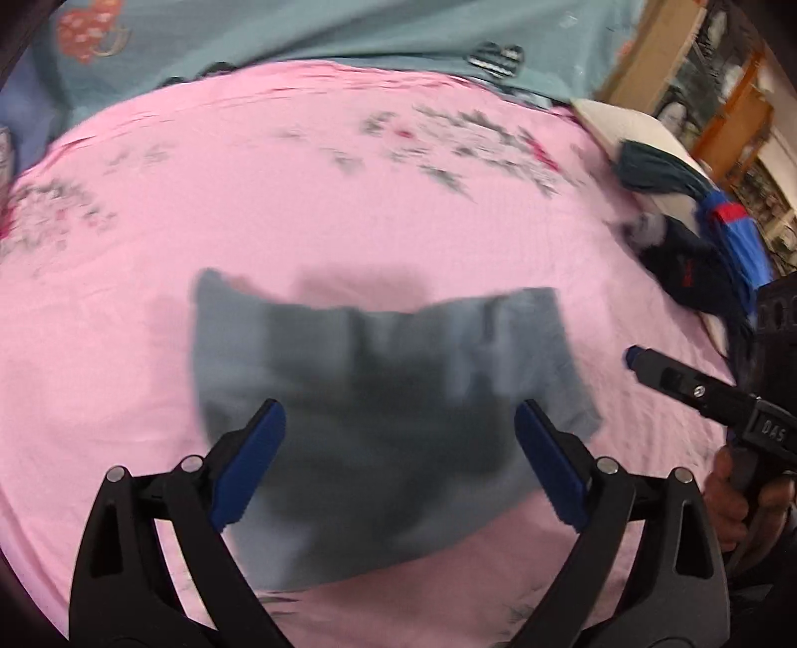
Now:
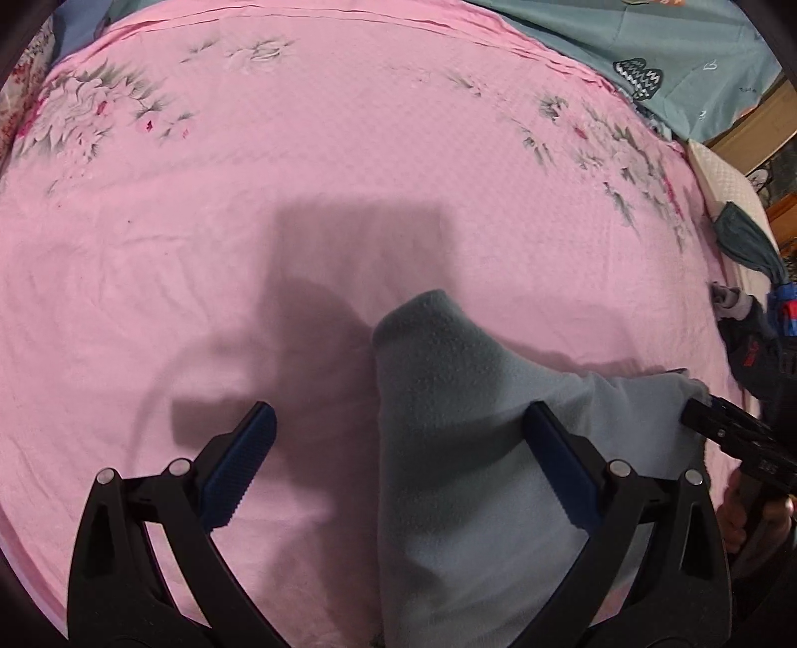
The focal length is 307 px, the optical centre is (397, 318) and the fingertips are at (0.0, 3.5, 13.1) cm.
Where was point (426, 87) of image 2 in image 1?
[257, 150]
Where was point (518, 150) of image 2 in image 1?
[326, 170]
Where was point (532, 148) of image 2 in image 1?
[340, 164]
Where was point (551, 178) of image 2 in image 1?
[358, 182]
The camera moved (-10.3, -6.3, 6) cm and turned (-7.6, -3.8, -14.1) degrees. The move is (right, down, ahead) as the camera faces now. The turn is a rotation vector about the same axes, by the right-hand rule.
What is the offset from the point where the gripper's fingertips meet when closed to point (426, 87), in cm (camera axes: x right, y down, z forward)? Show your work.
Match in image 1: (257, 150)
Lens distortion: too large to triangulate
Depth ≈ 18.7 cm
Right of the camera ≈ 2.2 cm
Down from the camera ≈ -17.8 cm
Offset = (right, down, depth) - fingertips = (2.2, -17.8, 18.7) - (0.0, 3.5, 13.1) = (2.2, -21.3, 5.6) cm
Would closing now pinch that exact spot? no
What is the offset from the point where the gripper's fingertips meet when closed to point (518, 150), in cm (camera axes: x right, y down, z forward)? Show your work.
Match in image 1: (326, 170)
Lens distortion: too large to triangulate
Depth ≈ 19.5 cm
Right of the camera ≈ 9.2 cm
Down from the camera ≈ -12.8 cm
Offset = (right, down, depth) - fingertips = (9.2, -12.8, 19.5) - (0.0, 3.5, 13.1) = (9.2, -16.3, 6.4) cm
Would closing now pinch that exact spot? no
